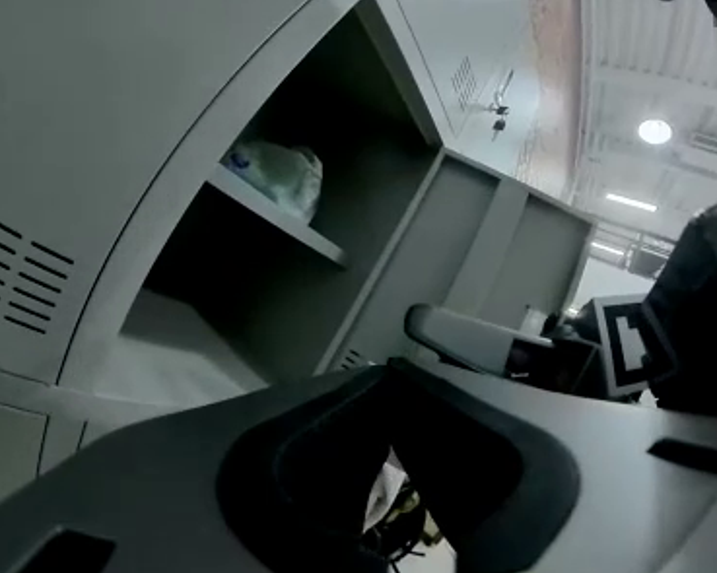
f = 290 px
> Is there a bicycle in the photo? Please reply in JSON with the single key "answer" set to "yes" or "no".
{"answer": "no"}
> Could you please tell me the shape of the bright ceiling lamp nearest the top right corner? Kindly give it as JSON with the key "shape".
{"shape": "round"}
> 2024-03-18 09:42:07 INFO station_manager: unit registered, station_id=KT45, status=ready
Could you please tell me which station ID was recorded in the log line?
The recorded station ID is KT45.
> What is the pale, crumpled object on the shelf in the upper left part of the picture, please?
A plastic bag
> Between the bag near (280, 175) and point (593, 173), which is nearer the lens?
the bag near (280, 175)
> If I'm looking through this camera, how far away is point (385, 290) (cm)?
40 cm
